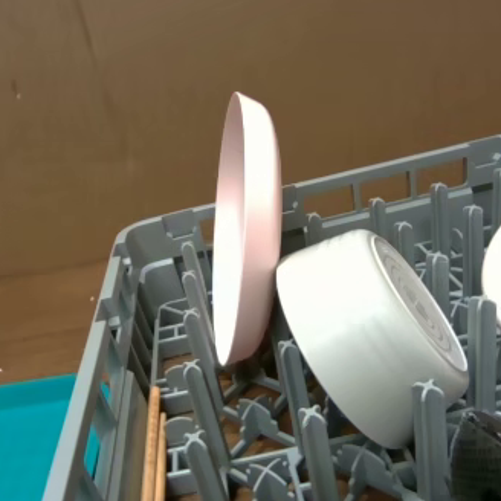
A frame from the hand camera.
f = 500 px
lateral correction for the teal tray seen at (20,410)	left
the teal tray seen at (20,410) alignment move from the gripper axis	left: 6.4 inches; down: 8.6 inches
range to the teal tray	16.2 inches
